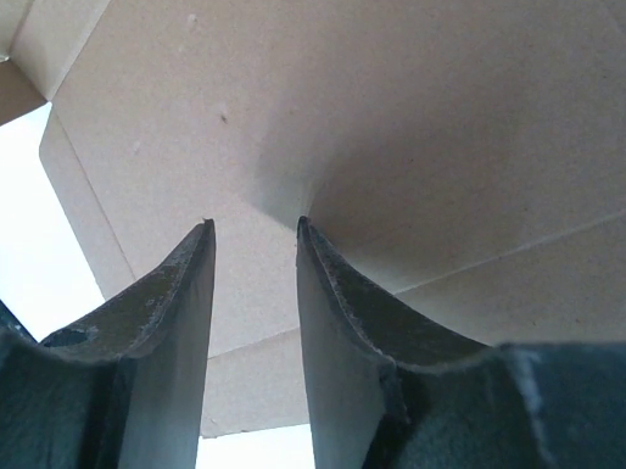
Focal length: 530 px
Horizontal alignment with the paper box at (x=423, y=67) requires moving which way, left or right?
right
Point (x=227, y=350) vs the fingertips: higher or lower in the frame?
lower
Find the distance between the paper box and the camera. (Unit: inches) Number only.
5
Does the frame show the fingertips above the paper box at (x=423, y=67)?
no
